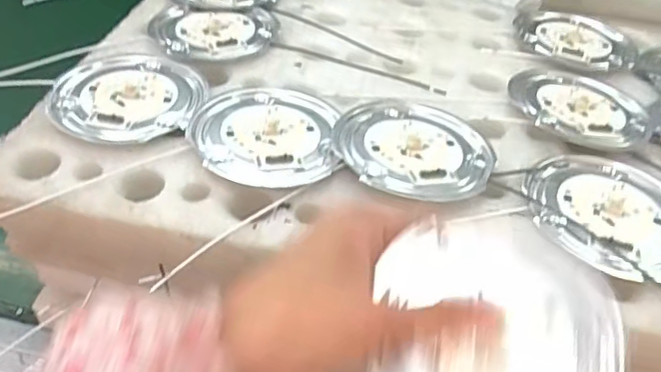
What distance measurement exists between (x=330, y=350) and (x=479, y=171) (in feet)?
0.62

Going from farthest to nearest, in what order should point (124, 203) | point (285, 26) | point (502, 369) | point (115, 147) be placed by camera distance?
point (285, 26)
point (115, 147)
point (124, 203)
point (502, 369)

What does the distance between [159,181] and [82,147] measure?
0.06 m

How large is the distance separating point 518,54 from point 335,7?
0.560 feet

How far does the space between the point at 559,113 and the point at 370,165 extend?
0.16 metres

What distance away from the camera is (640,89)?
18.43 inches

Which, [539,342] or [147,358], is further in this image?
[539,342]

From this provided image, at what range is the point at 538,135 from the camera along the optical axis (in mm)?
408

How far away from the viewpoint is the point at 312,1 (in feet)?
1.77

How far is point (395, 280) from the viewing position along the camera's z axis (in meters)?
0.26

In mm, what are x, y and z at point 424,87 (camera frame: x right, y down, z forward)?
(72, -75, 439)

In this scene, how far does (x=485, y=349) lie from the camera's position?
0.776ft

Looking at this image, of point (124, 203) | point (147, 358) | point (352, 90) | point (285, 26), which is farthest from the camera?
point (285, 26)

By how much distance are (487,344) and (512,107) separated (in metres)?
0.24

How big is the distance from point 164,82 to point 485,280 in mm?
277

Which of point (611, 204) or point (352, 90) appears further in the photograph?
point (352, 90)

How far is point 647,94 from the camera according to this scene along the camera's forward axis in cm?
46.3

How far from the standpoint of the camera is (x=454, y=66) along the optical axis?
467 mm

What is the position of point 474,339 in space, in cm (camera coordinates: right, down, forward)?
(6.0, 6.4, 23.9)

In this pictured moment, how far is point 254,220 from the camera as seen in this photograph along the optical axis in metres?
0.33

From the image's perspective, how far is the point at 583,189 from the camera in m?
0.36

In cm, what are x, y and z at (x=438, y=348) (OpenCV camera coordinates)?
(4.5, 6.8, 23.9)

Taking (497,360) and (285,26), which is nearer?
(497,360)
